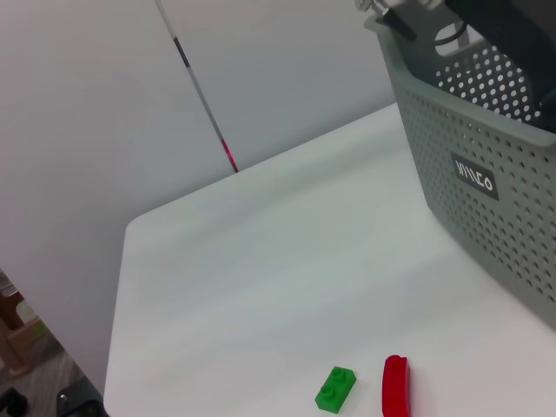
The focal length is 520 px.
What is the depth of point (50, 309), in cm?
86.6
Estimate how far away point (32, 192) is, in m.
0.773
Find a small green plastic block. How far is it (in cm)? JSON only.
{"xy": [333, 394], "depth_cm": 36.4}
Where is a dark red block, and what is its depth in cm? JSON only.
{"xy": [396, 367], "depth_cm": 36.3}
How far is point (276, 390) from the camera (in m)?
0.401
